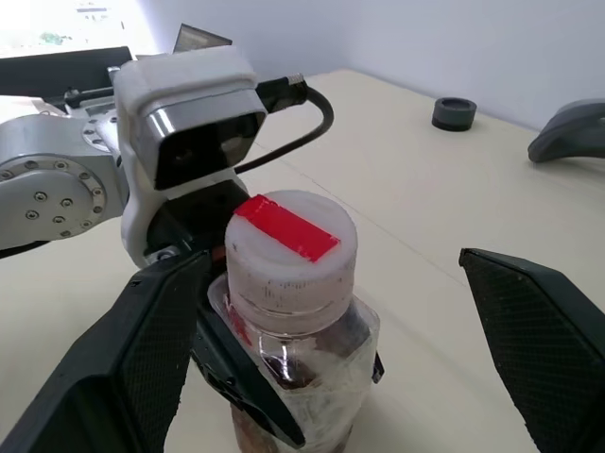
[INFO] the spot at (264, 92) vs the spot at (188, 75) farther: The spot at (264, 92)
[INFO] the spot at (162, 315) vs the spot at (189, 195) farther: The spot at (189, 195)
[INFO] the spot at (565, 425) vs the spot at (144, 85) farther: The spot at (144, 85)
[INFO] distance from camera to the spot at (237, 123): 127 mm
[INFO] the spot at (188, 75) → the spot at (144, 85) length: 14 mm
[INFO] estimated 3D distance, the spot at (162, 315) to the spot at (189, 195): 105 mm
